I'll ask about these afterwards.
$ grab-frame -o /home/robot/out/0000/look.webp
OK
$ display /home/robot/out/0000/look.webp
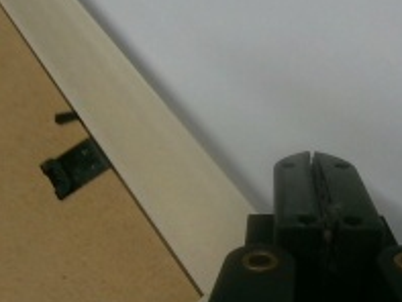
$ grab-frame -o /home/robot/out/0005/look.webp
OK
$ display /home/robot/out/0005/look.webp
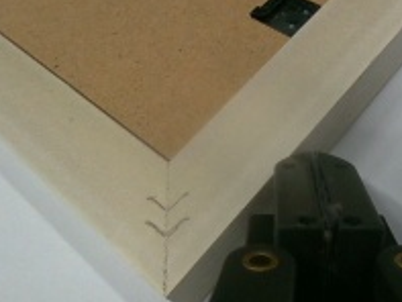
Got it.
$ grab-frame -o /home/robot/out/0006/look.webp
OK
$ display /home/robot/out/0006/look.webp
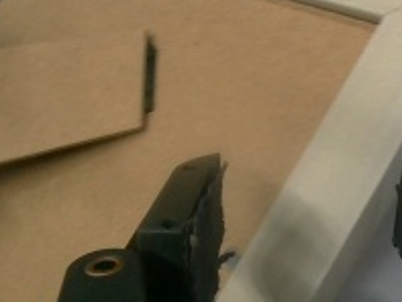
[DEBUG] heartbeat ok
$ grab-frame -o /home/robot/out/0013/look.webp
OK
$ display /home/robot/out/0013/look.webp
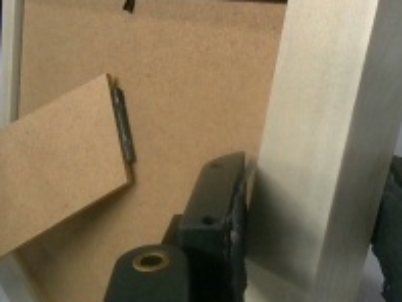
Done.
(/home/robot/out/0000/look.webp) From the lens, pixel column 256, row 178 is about 141 millimetres away.
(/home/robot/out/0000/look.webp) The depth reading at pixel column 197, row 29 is 178 millimetres.
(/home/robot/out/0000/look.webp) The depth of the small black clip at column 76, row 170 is 156 millimetres.
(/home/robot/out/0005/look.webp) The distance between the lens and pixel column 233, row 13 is 161 millimetres.
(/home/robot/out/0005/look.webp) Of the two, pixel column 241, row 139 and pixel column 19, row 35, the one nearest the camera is pixel column 241, row 139.
